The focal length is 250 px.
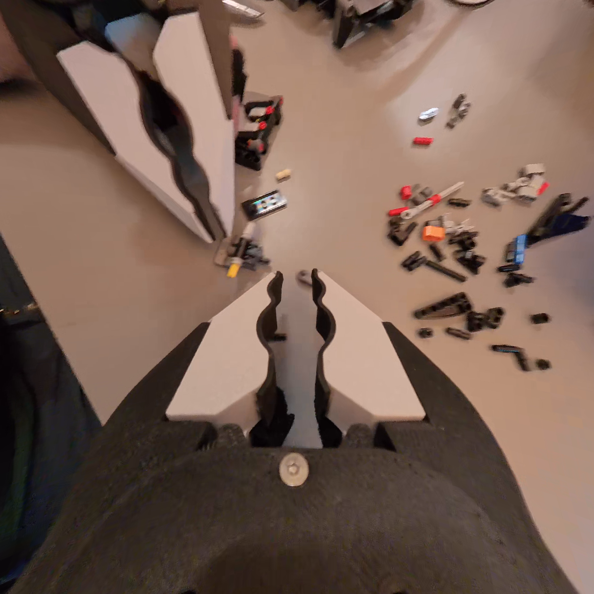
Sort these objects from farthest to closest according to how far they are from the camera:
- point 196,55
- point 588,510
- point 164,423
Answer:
point 588,510, point 196,55, point 164,423

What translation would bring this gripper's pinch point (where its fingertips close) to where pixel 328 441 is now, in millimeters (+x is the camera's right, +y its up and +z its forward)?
(20, -109, 9)

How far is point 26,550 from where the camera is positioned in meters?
0.219

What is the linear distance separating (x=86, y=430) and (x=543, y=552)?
1.040 feet

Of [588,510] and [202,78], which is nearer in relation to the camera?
[202,78]

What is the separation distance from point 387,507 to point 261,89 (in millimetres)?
291

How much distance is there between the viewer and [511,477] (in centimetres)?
5.2

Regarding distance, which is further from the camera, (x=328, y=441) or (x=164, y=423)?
(x=328, y=441)

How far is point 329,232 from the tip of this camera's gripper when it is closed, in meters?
0.061

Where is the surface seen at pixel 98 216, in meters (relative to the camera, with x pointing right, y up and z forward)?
(-0.152, 0.062, 0.191)

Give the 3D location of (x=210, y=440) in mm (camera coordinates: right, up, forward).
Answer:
(-21, -35, 61)

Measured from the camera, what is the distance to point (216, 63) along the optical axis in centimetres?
12.2

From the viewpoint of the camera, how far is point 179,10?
0.112 meters

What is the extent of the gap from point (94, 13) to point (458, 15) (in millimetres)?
330

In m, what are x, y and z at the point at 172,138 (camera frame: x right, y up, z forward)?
(-0.104, 0.133, 0.209)

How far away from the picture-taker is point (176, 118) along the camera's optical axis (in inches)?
6.90

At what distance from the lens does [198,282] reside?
0.183 metres

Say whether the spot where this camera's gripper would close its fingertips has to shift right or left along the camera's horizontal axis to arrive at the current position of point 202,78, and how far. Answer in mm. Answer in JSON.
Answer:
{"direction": "left", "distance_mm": 47}

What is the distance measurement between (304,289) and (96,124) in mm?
145

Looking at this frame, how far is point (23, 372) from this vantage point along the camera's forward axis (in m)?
0.222

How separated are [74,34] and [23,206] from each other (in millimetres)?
146

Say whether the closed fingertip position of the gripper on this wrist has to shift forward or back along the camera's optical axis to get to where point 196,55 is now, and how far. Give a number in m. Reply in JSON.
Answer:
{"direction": "back", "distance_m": 0.033}

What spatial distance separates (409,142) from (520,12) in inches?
8.22

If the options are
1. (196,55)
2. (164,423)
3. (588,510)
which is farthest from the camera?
(588,510)

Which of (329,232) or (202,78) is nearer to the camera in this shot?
(202,78)

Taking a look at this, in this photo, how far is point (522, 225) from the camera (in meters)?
0.201

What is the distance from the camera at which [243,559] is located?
1.53 inches
